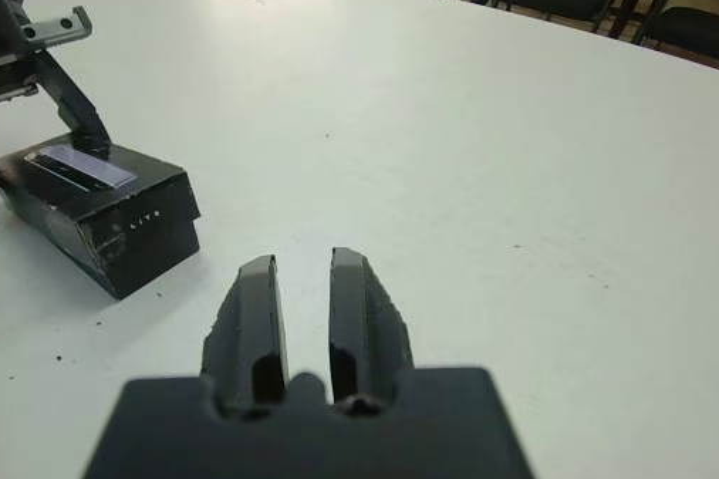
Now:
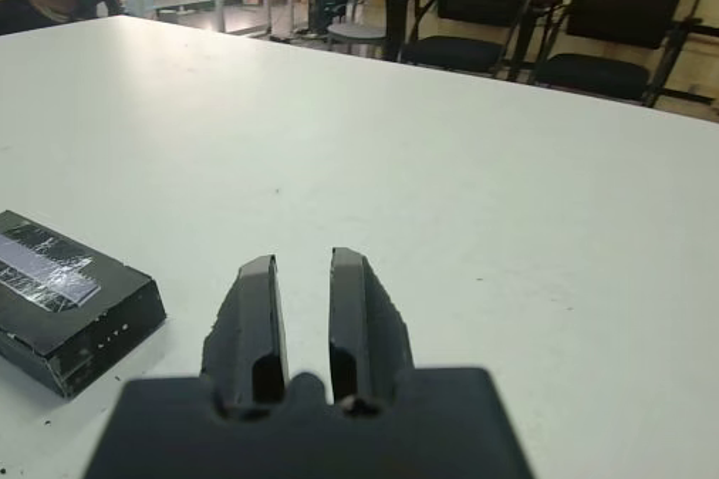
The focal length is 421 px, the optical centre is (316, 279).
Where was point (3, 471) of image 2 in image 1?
[59, 358]
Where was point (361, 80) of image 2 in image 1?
[437, 21]
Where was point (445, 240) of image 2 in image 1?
[490, 203]
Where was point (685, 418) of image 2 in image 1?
[700, 410]
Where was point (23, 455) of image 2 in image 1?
[76, 348]
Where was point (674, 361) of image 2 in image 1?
[705, 354]
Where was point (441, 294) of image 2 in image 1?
[473, 256]
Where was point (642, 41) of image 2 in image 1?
out of view
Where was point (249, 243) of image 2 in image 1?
[293, 185]
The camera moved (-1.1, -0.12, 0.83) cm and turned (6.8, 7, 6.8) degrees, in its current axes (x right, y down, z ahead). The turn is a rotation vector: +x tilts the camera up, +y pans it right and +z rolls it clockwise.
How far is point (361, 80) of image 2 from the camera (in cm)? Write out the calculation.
Same point in image 1: (437, 21)
Lens distortion: small
Corrected for the turn = (437, 21) rotated by (-6.8, -7, -6.8) degrees = (352, 82)
Shift in x = 352 - 361 = -9 px, too small to triangulate
Estimated depth ≈ 52.3 cm
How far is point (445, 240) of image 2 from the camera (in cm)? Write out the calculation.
Same point in image 1: (490, 203)
Lens distortion: small
Corrected for the turn = (490, 203) rotated by (-6.8, -7, -6.8) degrees = (424, 240)
Shift in x = 424 - 445 = -21 px
Pixels from centre = 424 - 316 = 108 px
Depth = (focal length * move right - pixels from centre * move ahead) / shift = (421 * (-1.1) - 108 * 0.83) / (-21) = (-463.1 - 89.64) / (-21) = -552.74 / (-21) = 26.3 cm
